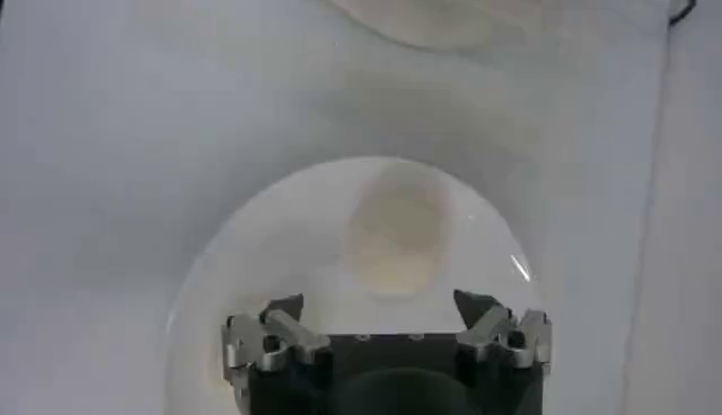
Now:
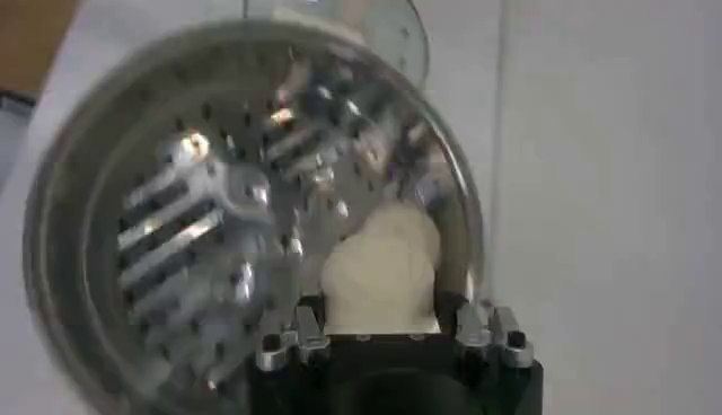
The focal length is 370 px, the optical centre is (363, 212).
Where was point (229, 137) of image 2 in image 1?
out of view
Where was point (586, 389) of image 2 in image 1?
out of view
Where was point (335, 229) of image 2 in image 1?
out of view
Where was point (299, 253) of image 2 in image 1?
out of view
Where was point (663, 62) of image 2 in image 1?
out of view
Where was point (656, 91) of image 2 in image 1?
out of view
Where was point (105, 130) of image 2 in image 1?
out of view
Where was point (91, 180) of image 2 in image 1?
out of view
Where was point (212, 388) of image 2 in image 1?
out of view
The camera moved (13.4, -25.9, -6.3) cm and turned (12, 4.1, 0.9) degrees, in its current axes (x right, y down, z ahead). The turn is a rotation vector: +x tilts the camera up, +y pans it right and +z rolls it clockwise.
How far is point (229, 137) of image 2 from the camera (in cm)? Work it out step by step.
Same point in image 1: out of view, so can't triangulate
Depth ~ 30.7 cm
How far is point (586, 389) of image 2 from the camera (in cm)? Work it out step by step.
Same point in image 1: out of view, so can't triangulate
Depth ~ 47.6 cm
